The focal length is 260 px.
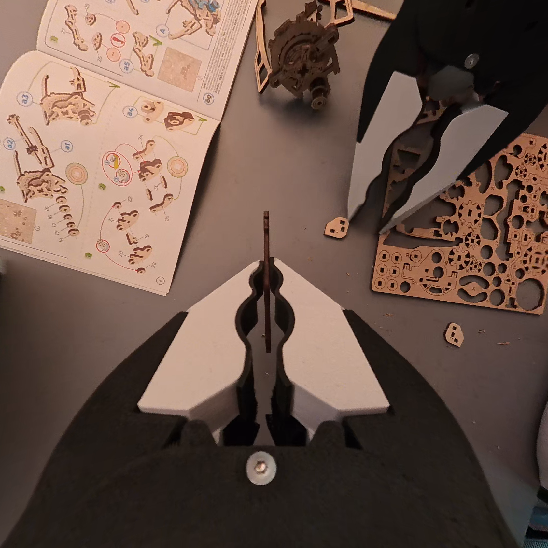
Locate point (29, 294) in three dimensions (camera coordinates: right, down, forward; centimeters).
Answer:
(-18.8, 1.7, 19.6)

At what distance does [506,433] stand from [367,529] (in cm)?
32.5

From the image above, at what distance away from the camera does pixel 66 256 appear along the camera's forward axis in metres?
0.199

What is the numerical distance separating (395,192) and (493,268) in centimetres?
12.1

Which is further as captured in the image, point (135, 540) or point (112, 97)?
point (112, 97)

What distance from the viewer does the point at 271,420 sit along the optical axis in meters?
0.223

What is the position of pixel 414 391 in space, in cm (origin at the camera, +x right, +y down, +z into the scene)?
(3.6, 3.1, 6.7)

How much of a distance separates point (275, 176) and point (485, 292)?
0.734ft

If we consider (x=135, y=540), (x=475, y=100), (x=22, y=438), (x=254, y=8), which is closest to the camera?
(x=135, y=540)

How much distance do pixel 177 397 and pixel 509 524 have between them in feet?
1.283

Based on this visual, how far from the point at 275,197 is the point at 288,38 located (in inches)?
4.01

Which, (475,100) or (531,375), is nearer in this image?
(475,100)

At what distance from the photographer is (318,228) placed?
23.2 cm

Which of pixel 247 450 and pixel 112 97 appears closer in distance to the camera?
pixel 247 450

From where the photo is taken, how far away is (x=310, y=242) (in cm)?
23.0

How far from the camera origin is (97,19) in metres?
0.204

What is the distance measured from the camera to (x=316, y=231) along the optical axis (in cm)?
23.1

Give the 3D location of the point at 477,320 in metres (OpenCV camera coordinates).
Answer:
(0.194, 0.046, 0.254)

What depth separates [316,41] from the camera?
0.184 m

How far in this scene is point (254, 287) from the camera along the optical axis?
0.115 meters

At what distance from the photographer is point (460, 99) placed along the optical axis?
0.568 feet

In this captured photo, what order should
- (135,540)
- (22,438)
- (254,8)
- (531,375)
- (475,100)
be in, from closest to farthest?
1. (135,540)
2. (475,100)
3. (22,438)
4. (254,8)
5. (531,375)

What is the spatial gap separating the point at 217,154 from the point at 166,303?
5.09 inches
